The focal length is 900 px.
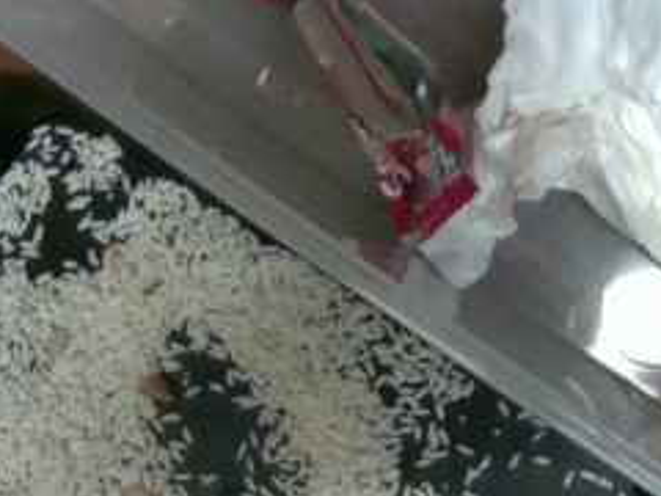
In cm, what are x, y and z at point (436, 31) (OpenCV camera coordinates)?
(3.7, -7.3, 30.5)

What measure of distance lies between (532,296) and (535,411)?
3.74 inches

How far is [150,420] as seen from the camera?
0.33 metres

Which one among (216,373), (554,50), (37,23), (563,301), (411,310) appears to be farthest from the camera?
(216,373)

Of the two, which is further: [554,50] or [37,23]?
[37,23]

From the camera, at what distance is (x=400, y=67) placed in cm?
25.7

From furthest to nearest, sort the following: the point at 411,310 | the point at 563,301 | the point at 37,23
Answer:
the point at 563,301
the point at 37,23
the point at 411,310

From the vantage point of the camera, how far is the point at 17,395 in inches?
13.36

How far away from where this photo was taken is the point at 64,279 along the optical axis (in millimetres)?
334

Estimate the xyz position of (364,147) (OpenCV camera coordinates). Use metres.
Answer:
(0.013, -0.034, 0.307)

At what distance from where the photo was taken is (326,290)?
0.32 meters

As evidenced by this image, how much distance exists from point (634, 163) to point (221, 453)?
0.17 metres

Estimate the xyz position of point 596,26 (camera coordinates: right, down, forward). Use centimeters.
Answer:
(7.6, -6.4, 24.9)

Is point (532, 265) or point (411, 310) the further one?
point (532, 265)

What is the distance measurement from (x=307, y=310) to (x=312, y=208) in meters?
0.04

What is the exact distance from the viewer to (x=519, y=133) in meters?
0.25

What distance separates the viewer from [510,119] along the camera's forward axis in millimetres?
254

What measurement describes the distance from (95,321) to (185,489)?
6.7 cm

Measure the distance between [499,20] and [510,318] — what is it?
0.10m

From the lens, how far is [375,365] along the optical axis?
12.41 inches

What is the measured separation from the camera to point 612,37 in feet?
0.82

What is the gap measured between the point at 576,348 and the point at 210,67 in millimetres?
157

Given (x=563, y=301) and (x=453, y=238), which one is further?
(x=563, y=301)
